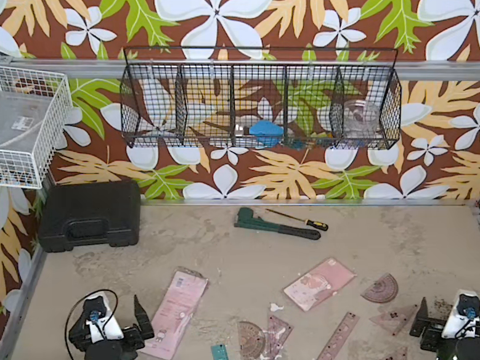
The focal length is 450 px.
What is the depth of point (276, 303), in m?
1.03
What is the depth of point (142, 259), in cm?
111.1
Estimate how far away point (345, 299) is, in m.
1.04
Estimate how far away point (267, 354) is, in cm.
95.5
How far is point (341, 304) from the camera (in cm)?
103.4
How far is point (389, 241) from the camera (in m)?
1.15
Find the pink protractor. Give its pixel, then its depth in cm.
(251, 338), 97.9 cm
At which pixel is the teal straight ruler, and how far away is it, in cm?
(221, 357), 95.0 cm
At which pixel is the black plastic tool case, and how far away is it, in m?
(100, 213), 1.188 m
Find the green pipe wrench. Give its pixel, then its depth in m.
(247, 217), 1.179 m
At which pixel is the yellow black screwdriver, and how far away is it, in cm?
(322, 227), 116.2 cm
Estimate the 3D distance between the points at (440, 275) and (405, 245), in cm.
11.3
